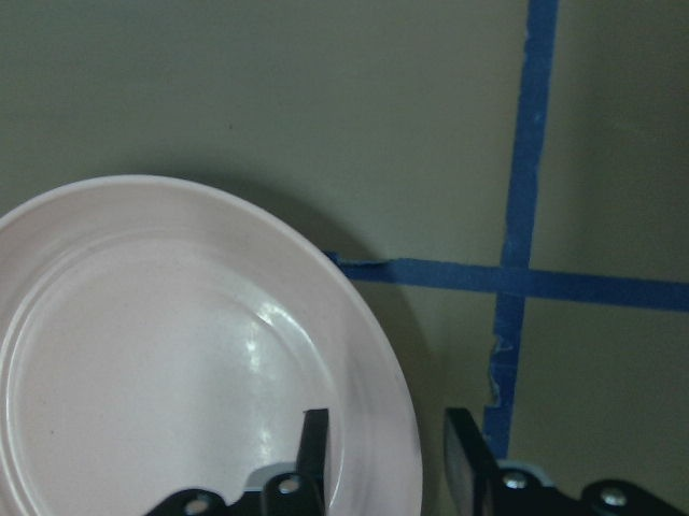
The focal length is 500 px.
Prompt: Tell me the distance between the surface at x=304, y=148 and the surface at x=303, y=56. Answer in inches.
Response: I get 1.3in.

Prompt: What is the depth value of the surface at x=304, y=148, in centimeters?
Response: Around 18.8cm.

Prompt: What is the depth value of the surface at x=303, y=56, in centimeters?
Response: It's roughly 18.5cm from the lens.

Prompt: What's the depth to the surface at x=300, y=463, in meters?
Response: 0.124m or so.

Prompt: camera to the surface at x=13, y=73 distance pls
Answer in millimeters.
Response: Close to 206mm.

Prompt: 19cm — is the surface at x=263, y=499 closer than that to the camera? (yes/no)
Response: Yes

